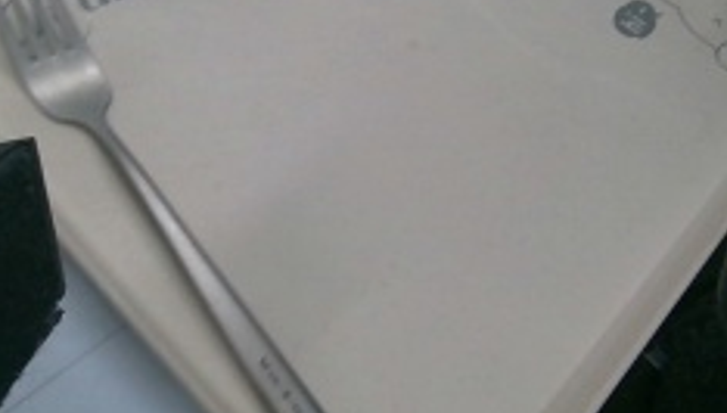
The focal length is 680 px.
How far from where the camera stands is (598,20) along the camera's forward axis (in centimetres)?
31.0

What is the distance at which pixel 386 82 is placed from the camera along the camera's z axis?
25.5 cm

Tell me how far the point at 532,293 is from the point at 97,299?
0.453 ft

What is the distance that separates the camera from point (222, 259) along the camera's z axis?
20.2cm

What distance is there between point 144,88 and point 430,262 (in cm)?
11.1

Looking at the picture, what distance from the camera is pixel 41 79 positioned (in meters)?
0.213

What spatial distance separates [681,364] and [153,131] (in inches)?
8.42

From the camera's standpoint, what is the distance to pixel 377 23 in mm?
269

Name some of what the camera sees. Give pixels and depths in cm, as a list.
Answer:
- fork (153, 215): 20.0 cm
- tray (464, 169): 24.5 cm

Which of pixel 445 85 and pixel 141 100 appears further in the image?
pixel 445 85

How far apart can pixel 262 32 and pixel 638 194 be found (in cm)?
15.6

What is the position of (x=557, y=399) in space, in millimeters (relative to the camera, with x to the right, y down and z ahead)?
(60, 60, 209)

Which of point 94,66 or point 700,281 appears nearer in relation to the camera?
point 94,66

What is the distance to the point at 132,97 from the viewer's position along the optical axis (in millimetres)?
220

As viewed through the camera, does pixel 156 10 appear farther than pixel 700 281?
No

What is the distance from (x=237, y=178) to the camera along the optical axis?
0.710 ft

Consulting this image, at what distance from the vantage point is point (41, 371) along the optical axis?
0.571 feet

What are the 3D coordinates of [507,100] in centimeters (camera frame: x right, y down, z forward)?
(5.7, -4.1, 26.8)
